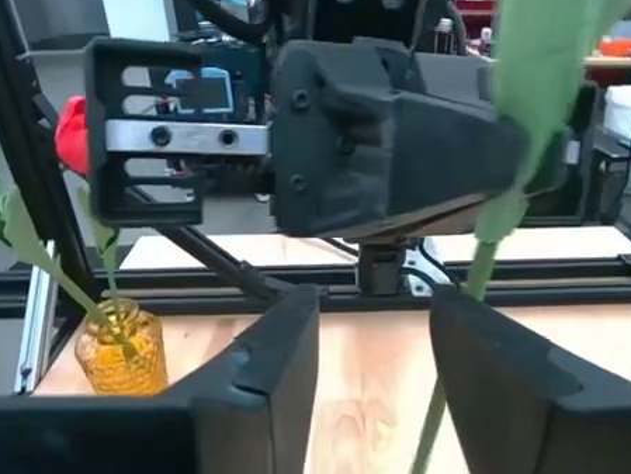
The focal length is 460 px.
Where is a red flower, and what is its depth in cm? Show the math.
Location: (72, 151)
Edges: (69, 99), (73, 169)
Apparent size = √((73 − 69)² + (169 − 99)²) = 70 px
Real size ≈ 3.5 cm
Depth = focal length × real size / apparent size = 460 × 3.5 / 70 = 23.0 cm
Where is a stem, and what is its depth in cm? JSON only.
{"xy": [484, 256], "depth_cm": 10.0}
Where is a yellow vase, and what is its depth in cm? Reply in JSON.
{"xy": [118, 349], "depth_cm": 39.1}
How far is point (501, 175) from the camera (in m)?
0.084
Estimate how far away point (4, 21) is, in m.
0.394
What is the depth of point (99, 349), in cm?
38.8
